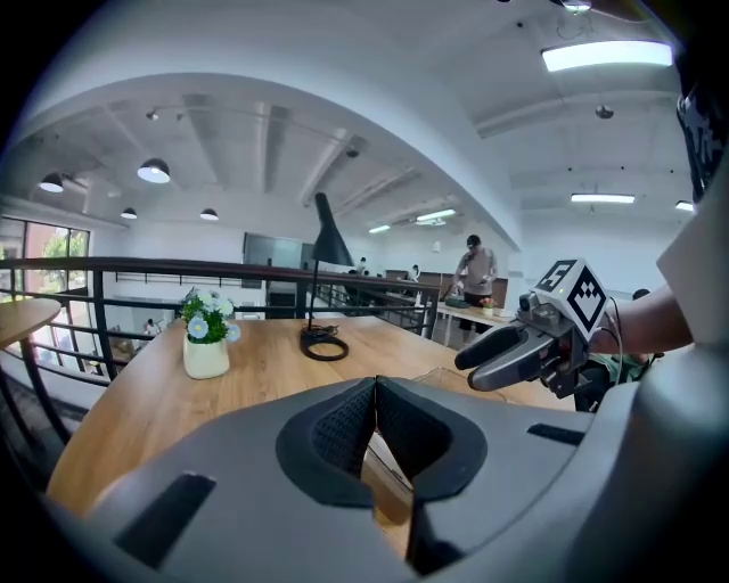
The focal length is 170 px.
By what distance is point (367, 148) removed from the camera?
8.801ft

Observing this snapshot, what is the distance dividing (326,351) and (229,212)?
6567 millimetres

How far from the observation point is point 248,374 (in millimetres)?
323

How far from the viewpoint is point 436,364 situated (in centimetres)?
50.8

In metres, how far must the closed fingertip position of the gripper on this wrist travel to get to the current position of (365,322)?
0.795

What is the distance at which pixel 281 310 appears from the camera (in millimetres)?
925

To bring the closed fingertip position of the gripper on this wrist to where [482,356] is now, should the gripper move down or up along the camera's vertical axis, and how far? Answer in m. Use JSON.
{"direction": "down", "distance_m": 0.041}

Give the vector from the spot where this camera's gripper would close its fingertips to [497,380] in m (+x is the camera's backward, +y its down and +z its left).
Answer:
(-0.028, 0.037, -0.117)

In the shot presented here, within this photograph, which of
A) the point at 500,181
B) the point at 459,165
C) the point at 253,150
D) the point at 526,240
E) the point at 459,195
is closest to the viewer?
the point at 459,165

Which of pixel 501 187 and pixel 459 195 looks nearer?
pixel 459 195

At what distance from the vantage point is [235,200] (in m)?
4.448

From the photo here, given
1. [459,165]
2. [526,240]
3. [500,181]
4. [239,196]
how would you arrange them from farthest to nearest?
[239,196]
[526,240]
[500,181]
[459,165]

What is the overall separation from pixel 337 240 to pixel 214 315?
1.212 feet

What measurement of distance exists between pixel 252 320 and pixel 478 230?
537.4 centimetres

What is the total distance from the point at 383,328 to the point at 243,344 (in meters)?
0.598

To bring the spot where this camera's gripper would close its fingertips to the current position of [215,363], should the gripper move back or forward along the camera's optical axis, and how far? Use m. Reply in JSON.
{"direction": "forward", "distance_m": 0.165}

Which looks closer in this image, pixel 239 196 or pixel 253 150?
pixel 253 150

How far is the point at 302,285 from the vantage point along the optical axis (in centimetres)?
95.8

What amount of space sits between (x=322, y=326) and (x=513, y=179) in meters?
4.430

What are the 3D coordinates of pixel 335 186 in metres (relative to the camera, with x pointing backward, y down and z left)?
(-4.434, -2.975, 1.015)

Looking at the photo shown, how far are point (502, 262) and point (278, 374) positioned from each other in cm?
507.8

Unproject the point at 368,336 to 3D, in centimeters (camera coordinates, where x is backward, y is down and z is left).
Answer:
(-70.5, 19.1, 1.1)

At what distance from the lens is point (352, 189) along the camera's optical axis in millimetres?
4557

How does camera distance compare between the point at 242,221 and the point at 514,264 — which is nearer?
the point at 514,264

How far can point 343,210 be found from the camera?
216.98 inches

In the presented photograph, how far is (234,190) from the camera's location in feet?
14.244

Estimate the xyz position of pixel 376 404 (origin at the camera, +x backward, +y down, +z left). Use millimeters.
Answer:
(-97, 72, -3)
